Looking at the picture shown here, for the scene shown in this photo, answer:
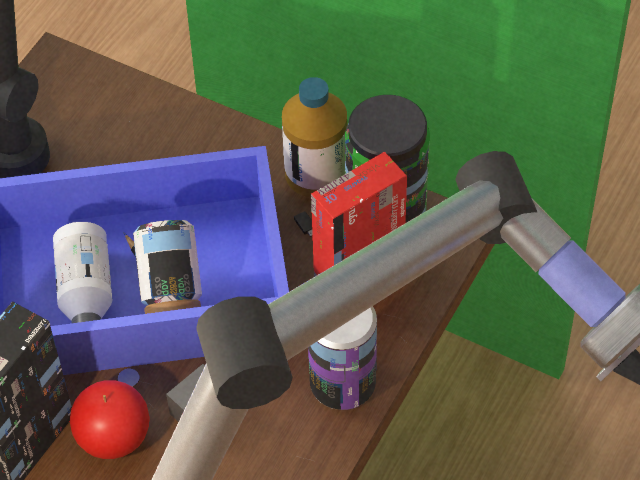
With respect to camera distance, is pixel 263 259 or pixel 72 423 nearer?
pixel 72 423

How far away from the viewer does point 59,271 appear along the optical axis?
71.84 inches

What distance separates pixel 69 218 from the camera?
191.4cm

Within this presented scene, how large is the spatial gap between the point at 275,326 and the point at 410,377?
1.773ft

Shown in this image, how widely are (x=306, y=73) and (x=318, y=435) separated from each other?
0.770 metres

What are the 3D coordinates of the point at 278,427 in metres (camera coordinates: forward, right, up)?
(1.771, -0.041, -0.184)

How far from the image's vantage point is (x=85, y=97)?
201.7cm

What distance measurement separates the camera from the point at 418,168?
5.948 feet

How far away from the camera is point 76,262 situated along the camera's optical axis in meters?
1.818

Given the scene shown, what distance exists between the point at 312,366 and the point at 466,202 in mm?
313

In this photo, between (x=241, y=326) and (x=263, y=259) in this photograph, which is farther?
(x=263, y=259)

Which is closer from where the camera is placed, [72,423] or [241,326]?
[241,326]

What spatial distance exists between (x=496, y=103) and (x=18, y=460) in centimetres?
84.0

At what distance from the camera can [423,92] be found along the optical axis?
91.27 inches

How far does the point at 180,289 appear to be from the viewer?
1.780m

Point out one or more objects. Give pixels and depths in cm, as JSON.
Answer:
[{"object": "coin", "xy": [129, 377], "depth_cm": 180.4}, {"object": "bottle", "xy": [82, 271], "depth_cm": 181.1}]

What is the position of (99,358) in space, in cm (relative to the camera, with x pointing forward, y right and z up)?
(179.4, -22.0, -11.8)

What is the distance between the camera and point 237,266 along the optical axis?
1878 mm
